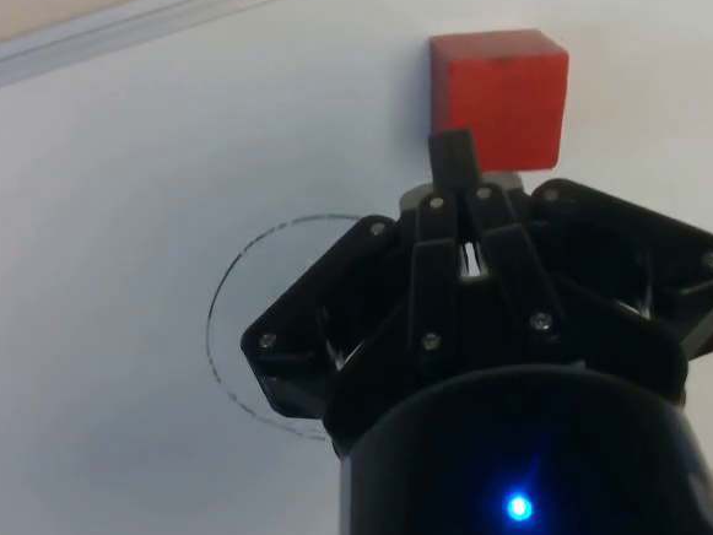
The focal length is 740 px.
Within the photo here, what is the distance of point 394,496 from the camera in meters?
0.11

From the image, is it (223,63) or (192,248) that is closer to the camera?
(223,63)

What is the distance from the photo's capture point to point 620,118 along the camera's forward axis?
14.15 inches

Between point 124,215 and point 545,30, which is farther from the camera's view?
point 124,215

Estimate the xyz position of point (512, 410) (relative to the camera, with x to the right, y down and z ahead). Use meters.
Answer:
(0.024, 0.022, 0.114)

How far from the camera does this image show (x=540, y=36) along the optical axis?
32.2 centimetres

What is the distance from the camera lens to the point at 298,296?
172mm

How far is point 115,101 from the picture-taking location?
343 millimetres

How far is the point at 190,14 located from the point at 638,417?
0.28m

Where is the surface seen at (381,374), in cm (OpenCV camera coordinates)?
(0.5, 2.0, 14.0)

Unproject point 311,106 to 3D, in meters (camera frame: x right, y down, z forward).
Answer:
(-0.021, -0.075, 0.348)

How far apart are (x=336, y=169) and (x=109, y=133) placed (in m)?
0.11

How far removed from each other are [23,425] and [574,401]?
39.6 cm

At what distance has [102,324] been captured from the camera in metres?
0.40

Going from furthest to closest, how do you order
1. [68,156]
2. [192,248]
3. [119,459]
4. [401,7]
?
[119,459], [192,248], [68,156], [401,7]

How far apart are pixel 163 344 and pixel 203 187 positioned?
97 mm

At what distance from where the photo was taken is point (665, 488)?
101 millimetres

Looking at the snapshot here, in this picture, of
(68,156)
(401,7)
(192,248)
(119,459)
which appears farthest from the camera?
(119,459)

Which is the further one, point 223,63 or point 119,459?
point 119,459

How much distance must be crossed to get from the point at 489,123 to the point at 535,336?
0.19 metres

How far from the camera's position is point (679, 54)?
1.135 ft

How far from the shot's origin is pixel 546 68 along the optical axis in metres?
0.29
